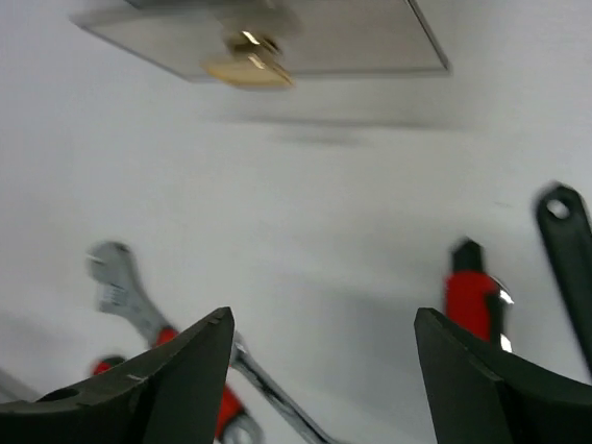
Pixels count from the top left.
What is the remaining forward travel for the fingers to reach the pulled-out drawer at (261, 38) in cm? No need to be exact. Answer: 9
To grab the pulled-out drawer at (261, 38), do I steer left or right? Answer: left
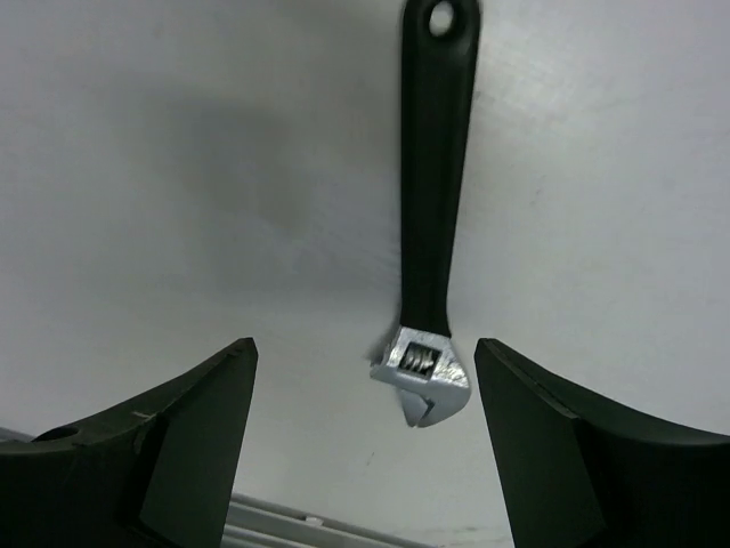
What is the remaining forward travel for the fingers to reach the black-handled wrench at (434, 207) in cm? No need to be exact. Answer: 5
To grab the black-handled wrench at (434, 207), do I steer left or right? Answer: right
